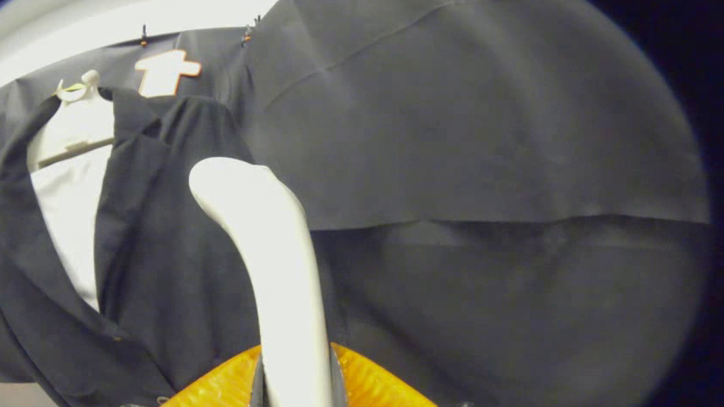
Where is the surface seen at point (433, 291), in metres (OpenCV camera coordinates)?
(0.133, 0.172, 0.458)

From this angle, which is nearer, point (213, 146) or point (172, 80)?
point (213, 146)

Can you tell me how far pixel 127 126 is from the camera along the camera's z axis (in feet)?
0.651

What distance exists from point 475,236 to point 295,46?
601 mm

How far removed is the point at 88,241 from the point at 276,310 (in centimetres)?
22.0

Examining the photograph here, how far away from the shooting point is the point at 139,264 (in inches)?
7.25

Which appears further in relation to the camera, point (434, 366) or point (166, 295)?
point (434, 366)

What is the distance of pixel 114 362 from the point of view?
0.442ft

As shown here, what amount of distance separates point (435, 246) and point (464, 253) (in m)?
0.052

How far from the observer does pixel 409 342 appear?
1.813 ft

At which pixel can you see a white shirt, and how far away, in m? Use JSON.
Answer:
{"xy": [75, 205], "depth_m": 0.155}

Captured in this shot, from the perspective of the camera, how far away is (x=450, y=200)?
398 millimetres

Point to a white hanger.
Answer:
[75,89]

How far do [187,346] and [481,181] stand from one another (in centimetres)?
41.4

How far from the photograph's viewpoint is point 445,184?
0.397 m

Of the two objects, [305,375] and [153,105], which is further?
[153,105]

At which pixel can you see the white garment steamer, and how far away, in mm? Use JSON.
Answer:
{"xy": [278, 283], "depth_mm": 108}

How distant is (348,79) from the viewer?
1.552ft

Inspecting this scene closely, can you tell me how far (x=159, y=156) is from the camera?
221 mm

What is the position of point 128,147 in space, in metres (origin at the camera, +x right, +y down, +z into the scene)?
(-0.218, -0.074, 0.193)
